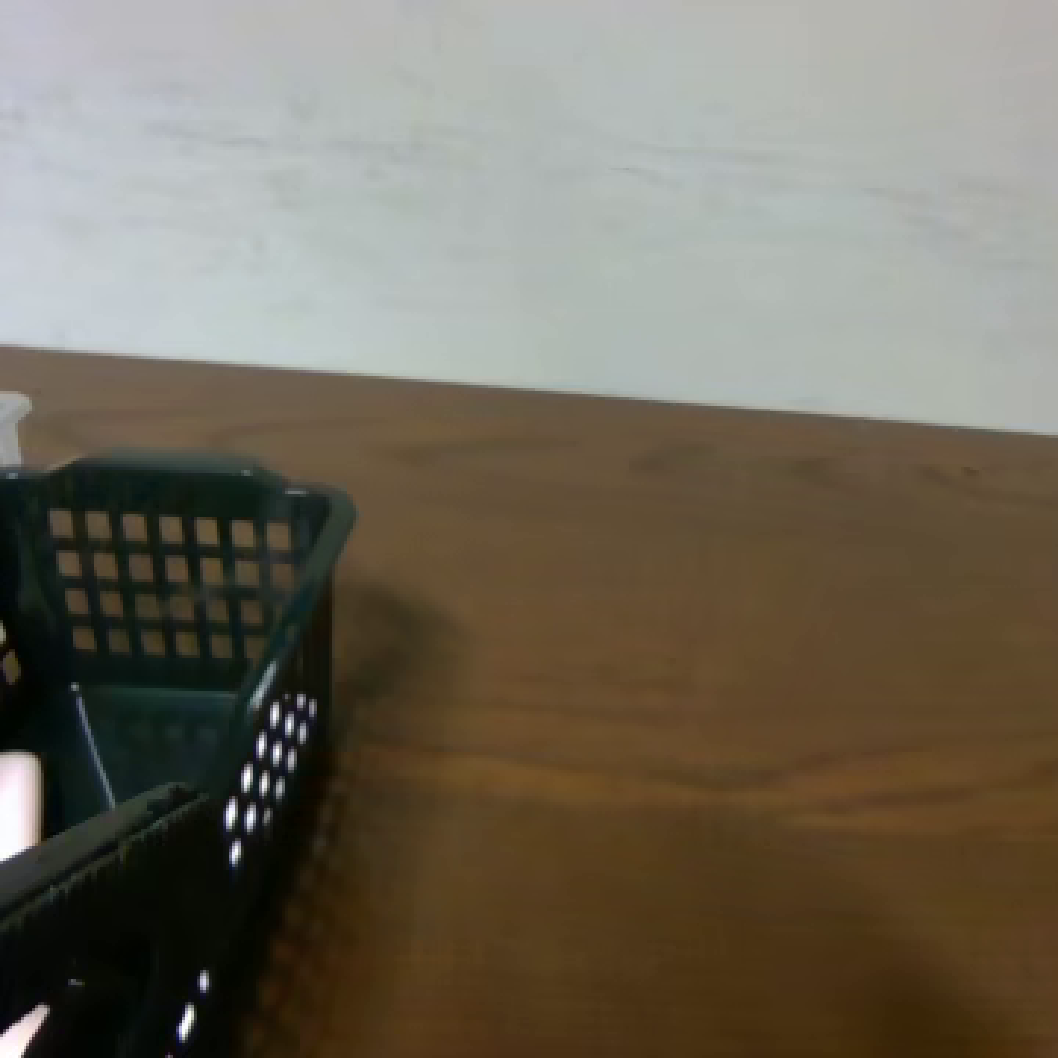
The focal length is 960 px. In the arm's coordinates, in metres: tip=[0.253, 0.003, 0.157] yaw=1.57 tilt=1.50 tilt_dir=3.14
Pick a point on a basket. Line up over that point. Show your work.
Basket: pixel (77, 618)
Spot straight below the gripper: below the picture
Offset right in the picture ≈ -0.202 m
Offset up in the picture ≈ 0.205 m
Picture right, in the arm's axes = (cos(yaw), sin(yaw)) = (cos(1.57), sin(1.57)) = (0.001, 1.000)
Picture up, in the arm's axes = (-sin(yaw), cos(yaw)) = (-1.000, 0.001)
Move = offset right × picture right + offset up × picture up = -0.202 × (0.001, 1.000) + 0.205 × (-1.000, 0.001) = (-0.205, -0.202) m
Goal = tip + move = (0.253, 0.003) + (-0.205, -0.202) = (0.048, -0.199) m
Distance to move = √((-0.205)² + (-0.202)²) = 0.288 m
Lined up before the move (within 0.02 m)? 0.288 ≥ 0.02, so no
